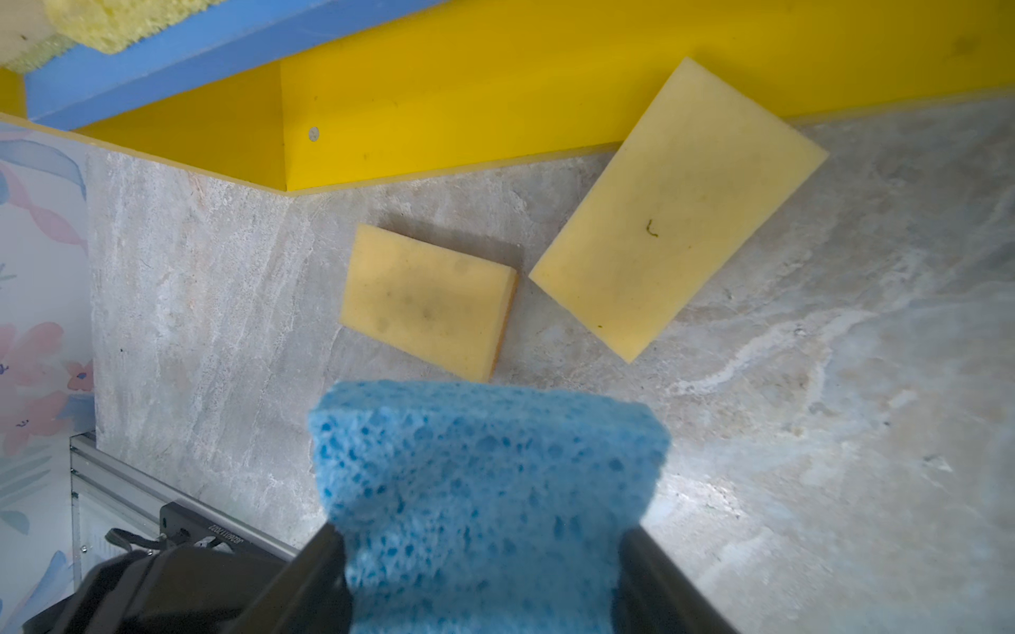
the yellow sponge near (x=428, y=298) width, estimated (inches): 3
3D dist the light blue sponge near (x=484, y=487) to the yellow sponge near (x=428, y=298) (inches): 6
